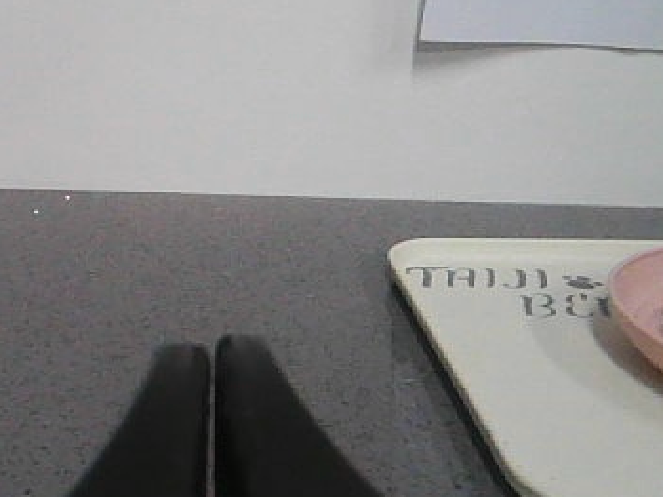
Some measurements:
* **larger camera distance the spot at (629, 216) or the spot at (402, 298):** spot at (629, 216)
* **sensor-to-spot at (120, 35) distance (mm):** 638
* **line length the spot at (629, 216) to the spot at (361, 227) (mm):** 200
* **the spot at (191, 14) depth (from camera) (mm):** 639
